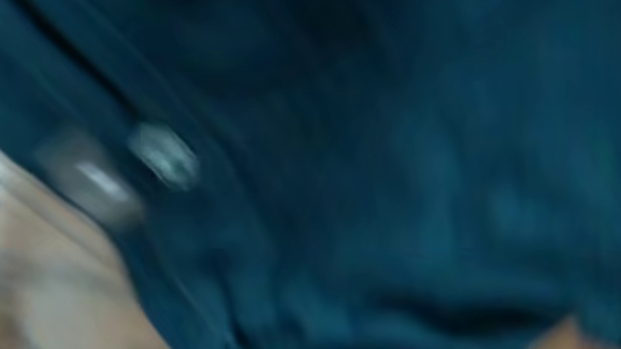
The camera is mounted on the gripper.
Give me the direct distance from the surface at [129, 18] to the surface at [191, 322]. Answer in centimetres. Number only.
15
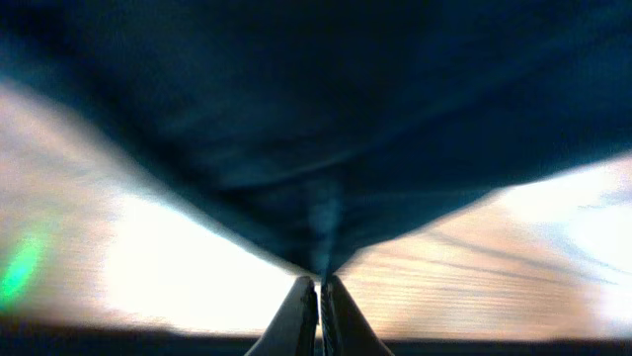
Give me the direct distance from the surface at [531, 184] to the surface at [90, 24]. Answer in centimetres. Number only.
14
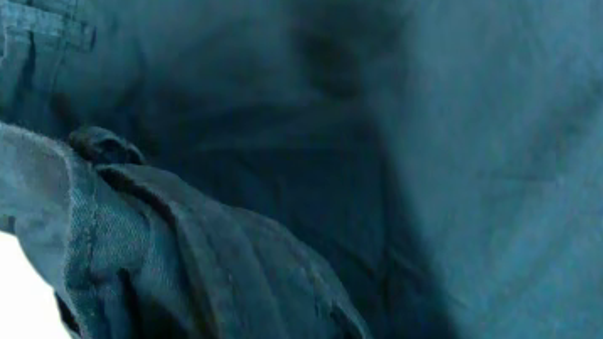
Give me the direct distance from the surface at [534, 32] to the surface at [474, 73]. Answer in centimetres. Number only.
5
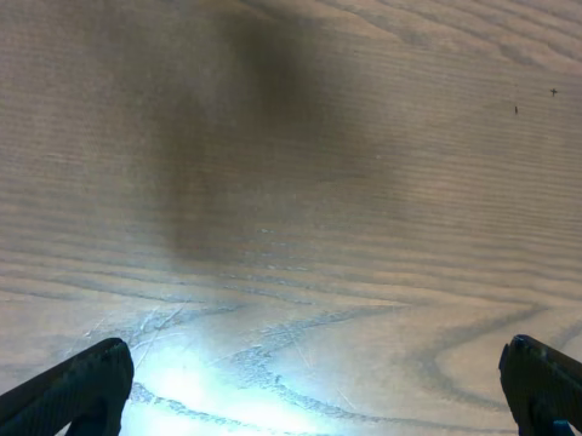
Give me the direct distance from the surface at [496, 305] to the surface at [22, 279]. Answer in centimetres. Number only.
29
